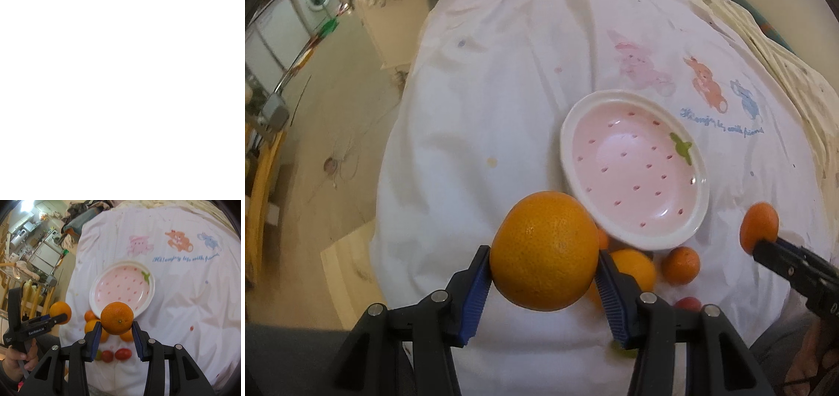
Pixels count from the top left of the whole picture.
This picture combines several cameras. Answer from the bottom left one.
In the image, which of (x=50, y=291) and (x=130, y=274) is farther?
(x=50, y=291)

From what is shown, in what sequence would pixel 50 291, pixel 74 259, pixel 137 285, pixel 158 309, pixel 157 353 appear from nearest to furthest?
1. pixel 157 353
2. pixel 158 309
3. pixel 137 285
4. pixel 50 291
5. pixel 74 259

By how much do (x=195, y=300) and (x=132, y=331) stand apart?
0.617 feet

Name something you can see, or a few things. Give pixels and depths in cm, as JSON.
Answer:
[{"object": "tangerine", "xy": [117, 318], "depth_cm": 10.5}]

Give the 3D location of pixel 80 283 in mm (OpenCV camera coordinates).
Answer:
(-138, -62, 334)

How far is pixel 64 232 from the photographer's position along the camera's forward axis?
386 mm

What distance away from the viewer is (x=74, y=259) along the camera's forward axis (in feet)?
5.34

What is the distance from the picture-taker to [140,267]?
0.26 m

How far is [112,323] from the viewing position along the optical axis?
0.10m

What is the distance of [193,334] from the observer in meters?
0.14

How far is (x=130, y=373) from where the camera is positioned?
0.518ft

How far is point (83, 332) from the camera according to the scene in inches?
10.42

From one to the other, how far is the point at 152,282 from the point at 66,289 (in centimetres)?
139.7

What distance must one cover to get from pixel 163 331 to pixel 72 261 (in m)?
1.94

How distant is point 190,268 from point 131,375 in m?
0.32

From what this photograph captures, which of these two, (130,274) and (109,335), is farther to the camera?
(130,274)

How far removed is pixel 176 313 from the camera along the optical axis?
0.18 m

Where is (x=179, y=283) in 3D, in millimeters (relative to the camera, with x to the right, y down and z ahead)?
(159, -42, 197)
